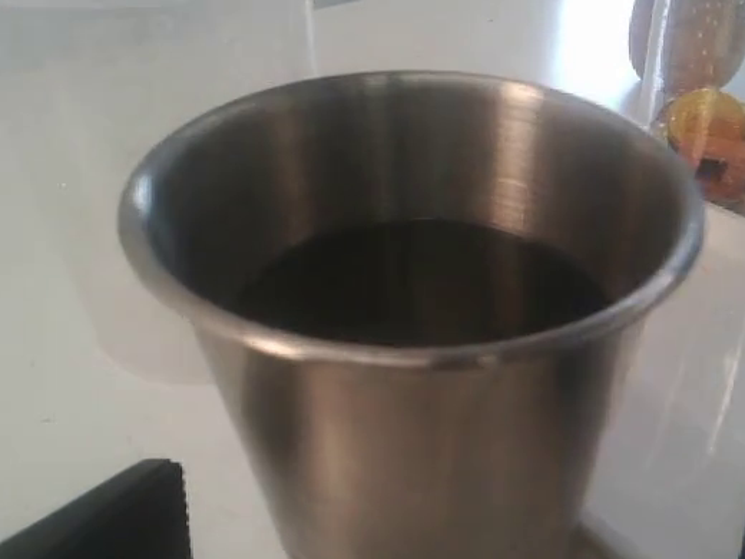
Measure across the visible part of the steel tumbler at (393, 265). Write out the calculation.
Real size ≈ 9.6 cm
Edges: (280, 538), (472, 75)
Apparent size = sqrt((472 - 280)^2 + (538 - 75)^2) = 501 px
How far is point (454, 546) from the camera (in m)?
0.11
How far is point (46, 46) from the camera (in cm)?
16.2
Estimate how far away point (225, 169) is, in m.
0.12
